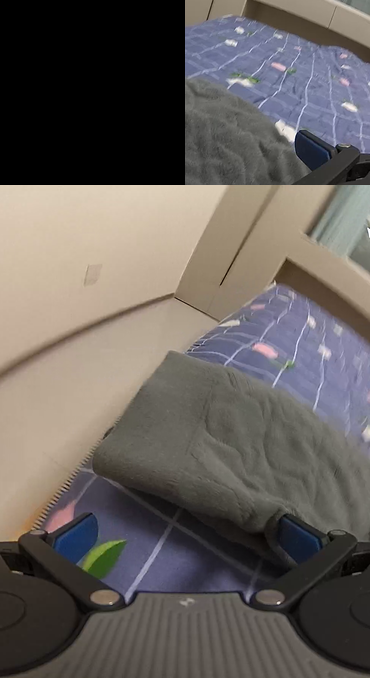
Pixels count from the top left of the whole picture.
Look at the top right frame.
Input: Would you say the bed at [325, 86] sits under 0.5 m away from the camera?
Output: No
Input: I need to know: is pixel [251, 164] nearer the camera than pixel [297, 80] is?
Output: Yes
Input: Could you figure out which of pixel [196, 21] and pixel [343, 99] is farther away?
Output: pixel [196, 21]
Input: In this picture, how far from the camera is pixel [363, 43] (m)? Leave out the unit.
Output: 1.780
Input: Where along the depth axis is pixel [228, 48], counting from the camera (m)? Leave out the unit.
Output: 0.609
